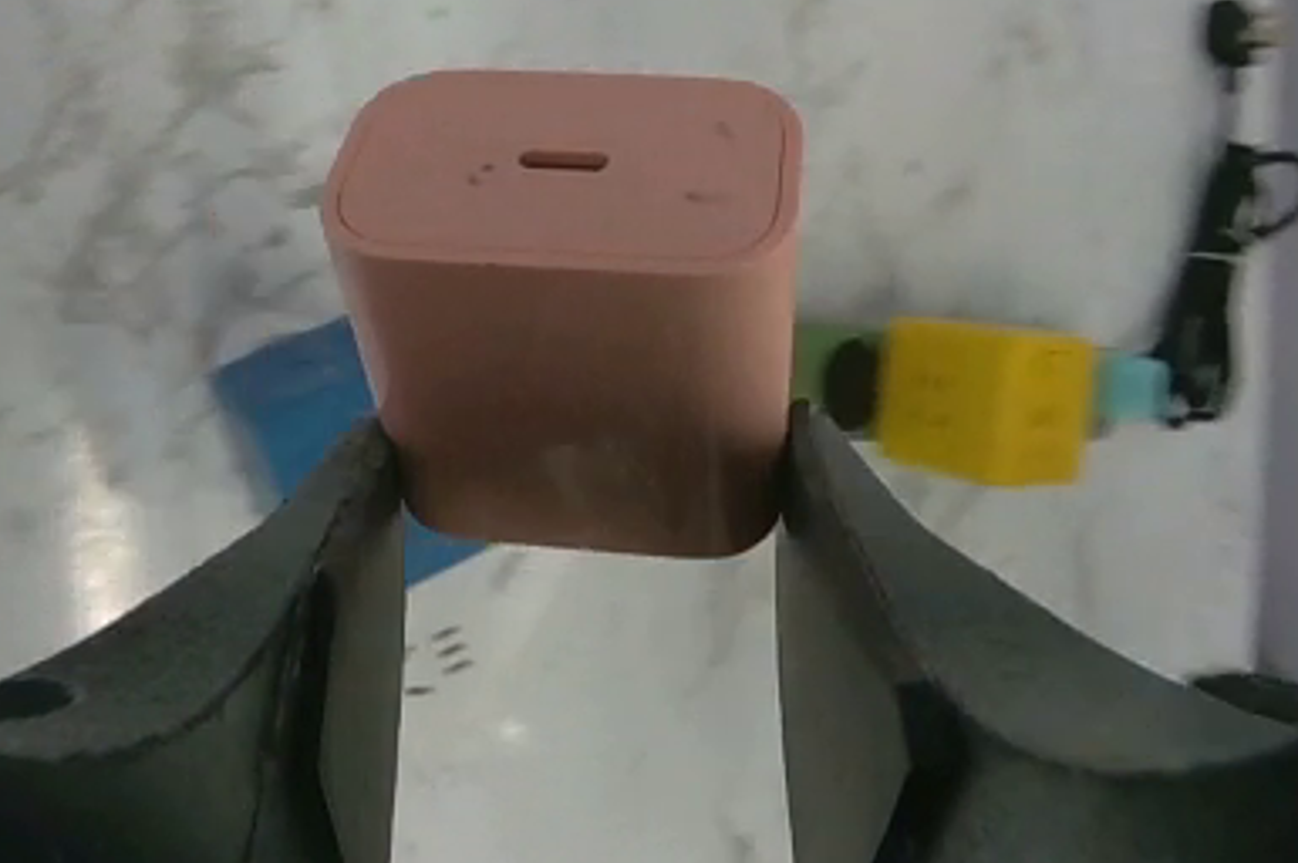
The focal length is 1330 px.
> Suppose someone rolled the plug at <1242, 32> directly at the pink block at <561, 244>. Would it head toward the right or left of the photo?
Left
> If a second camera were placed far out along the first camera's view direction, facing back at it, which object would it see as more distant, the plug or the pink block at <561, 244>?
The pink block
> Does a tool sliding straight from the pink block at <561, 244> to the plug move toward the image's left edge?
No
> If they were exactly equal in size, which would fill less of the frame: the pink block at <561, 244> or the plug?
The plug
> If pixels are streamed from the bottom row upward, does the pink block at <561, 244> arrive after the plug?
No
